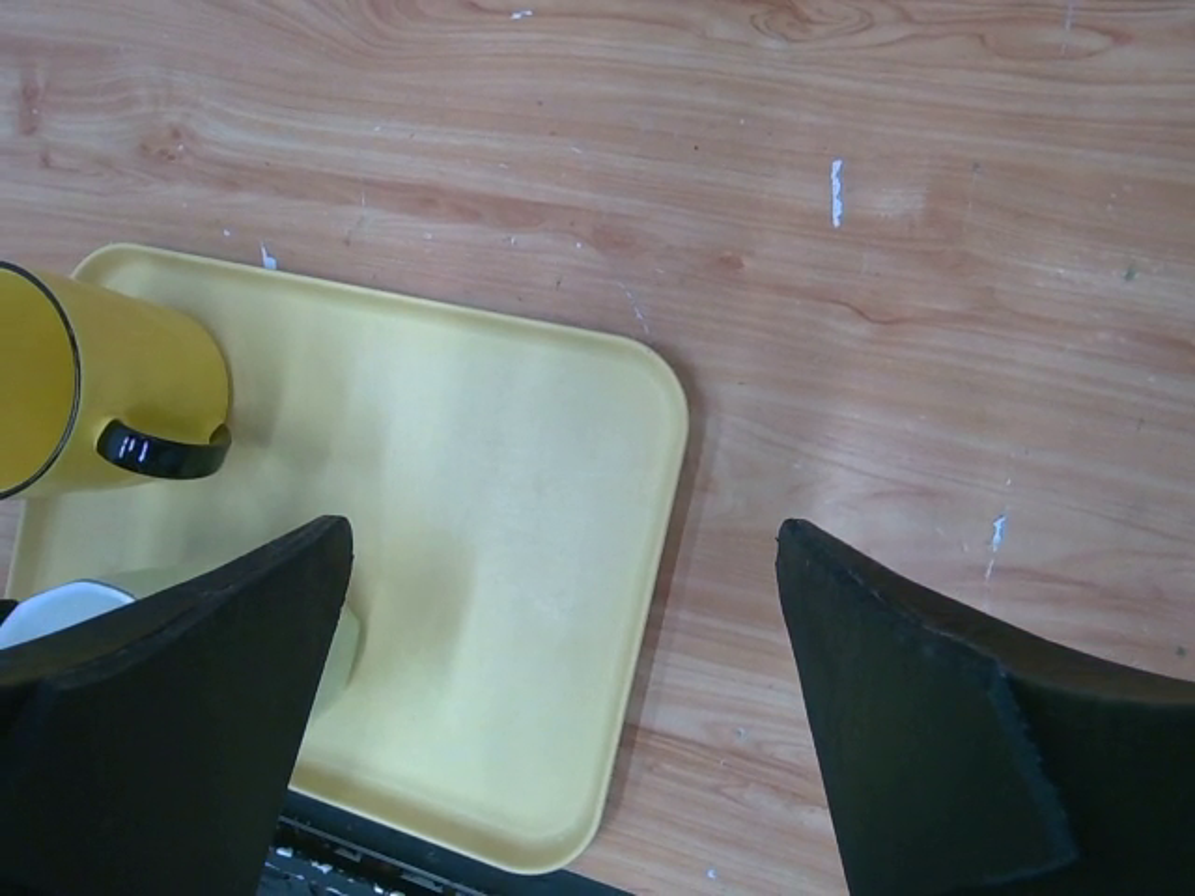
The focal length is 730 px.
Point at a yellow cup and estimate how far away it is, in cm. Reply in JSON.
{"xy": [114, 381], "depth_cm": 26.7}
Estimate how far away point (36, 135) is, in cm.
36.7
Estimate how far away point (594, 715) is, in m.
0.30
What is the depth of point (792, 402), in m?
0.28
